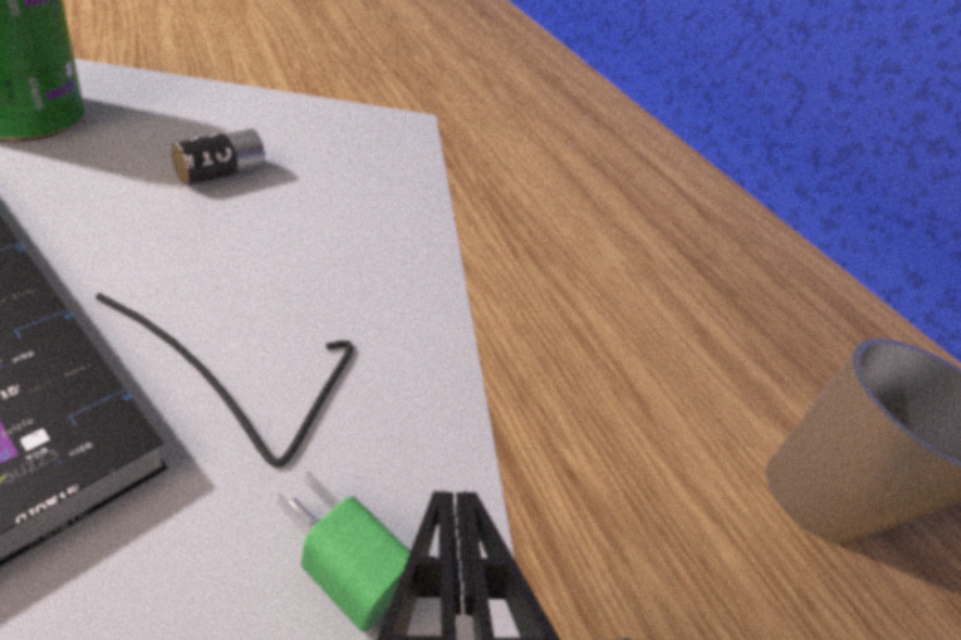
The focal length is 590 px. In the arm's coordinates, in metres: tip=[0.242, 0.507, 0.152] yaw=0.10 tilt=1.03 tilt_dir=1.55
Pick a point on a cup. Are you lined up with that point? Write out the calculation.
Cup: pixel (875, 459)
Where the gripper would land if it went straight down: (394, 620)
Gap right in the image ≈ 0.176 m
Gap up in the image ≈ 0.053 m
Image right, in the arm's axes = (cos(yaw), sin(yaw)) = (cos(0.10), sin(0.10)) = (0.995, 0.100)
Image up, in the arm's axes = (-sin(yaw), cos(yaw)) = (-0.100, 0.995)
Move = gap right × image right + gap up × image up = 0.176 × (0.995, 0.100) + 0.053 × (-0.100, 0.995) = (0.170, 0.070) m
Target = tip + move = (0.242, 0.507) + (0.170, 0.070) = (0.412, 0.577) m
Distance to move = √(0.170² + 0.070²) = 0.184 m
Lined up (within 0.02 m)? 0.184 ≥ 0.02, so no
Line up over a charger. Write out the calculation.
Charger: pixel (348, 554)
Where the gripper would land if it went straight down: (394, 620)
Gap right in the image ≈ -0.020 m
Gap up in the image ≈ 0.008 m
Image right, in the arm's axes = (cos(yaw), sin(yaw)) = (cos(0.10), sin(0.10)) = (0.995, 0.100)
Image up, in the arm's axes = (-sin(yaw), cos(yaw)) = (-0.100, 0.995)
Move = gap right × image right + gap up × image up = -0.020 × (0.995, 0.100) + 0.008 × (-0.100, 0.995) = (-0.021, 0.006) m
Target = tip + move = (0.242, 0.507) + (-0.021, 0.006) = (0.221, 0.513) m
Distance to move = √((-0.021)² + 0.006²) = 0.022 m
Lined up to begin with (within 0.02 m)? 0.022 ≥ 0.02, so no
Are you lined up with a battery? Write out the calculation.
Battery: pixel (218, 156)
Where the gripper would land if it went straight down: (394, 620)
Gap right in the image ≈ -0.121 m
Gap up in the image ≈ 0.239 m
Image right, in the arm's axes = (cos(yaw), sin(yaw)) = (cos(0.10), sin(0.10)) = (0.995, 0.100)
Image up, in the arm's axes = (-sin(yaw), cos(yaw)) = (-0.100, 0.995)
Move = gap right × image right + gap up × image up = -0.121 × (0.995, 0.100) + 0.239 × (-0.100, 0.995) = (-0.144, 0.226) m
Target = tip + move = (0.242, 0.507) + (-0.144, 0.226) = (0.098, 0.733) m
Distance to move = √((-0.144)² + 0.226²) = 0.268 m
Lined up (within 0.02 m)? 0.268 ≥ 0.02, so no
